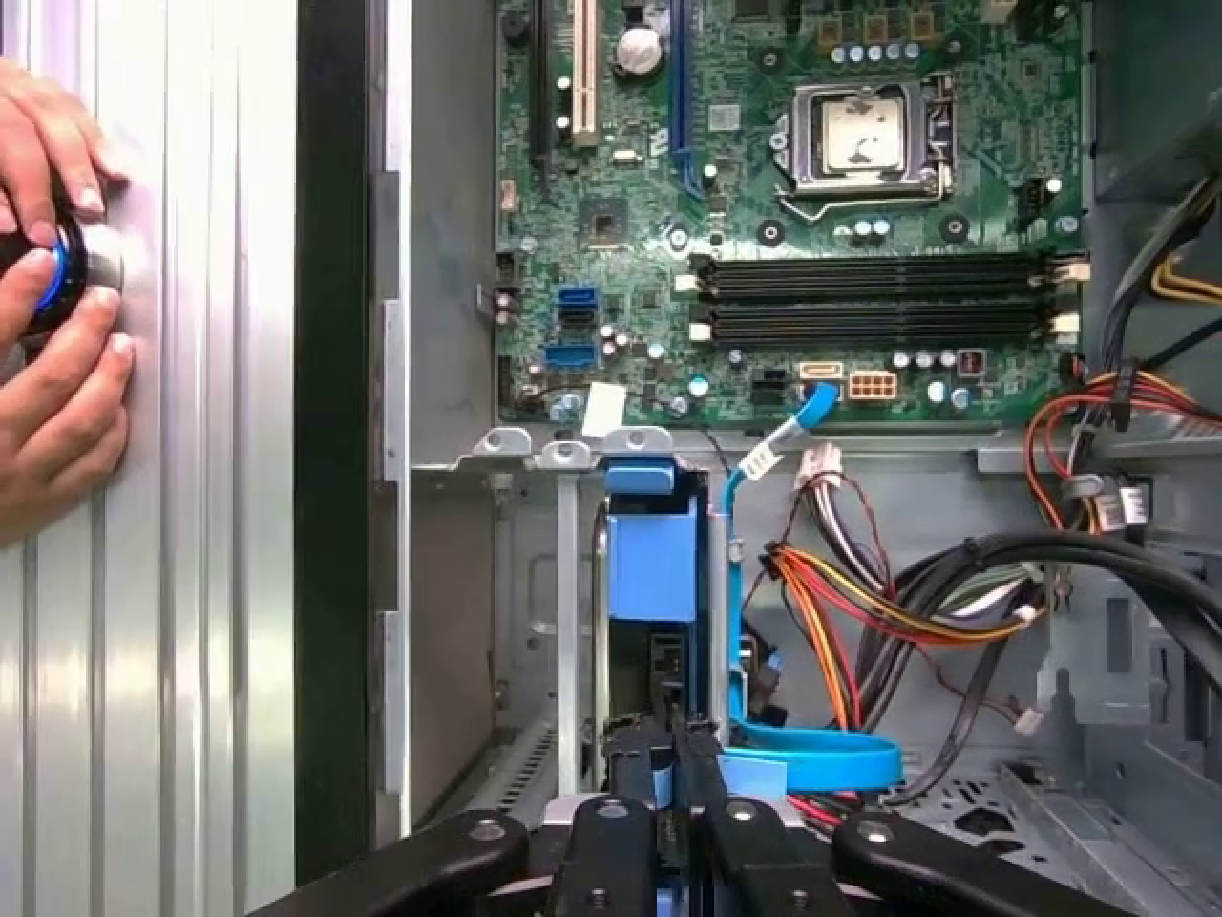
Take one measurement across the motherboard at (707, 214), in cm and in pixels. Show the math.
Actual span: about 24.7 cm
Edge pixels: (497, 214), (1081, 214)
Span in the image = 1081 - 497 = 584 px
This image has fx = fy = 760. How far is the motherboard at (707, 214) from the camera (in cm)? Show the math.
Distance from the camera = focal length * actual span / span in the image = 760 * 24.7 / 584 = 32.1 cm
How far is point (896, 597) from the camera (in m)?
0.28
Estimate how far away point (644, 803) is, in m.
0.13
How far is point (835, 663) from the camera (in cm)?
26.2
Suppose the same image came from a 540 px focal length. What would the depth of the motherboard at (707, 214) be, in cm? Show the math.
Distance from the camera = focal length * actual span / span in the image = 540 * 24.7 / 584 = 22.8 cm
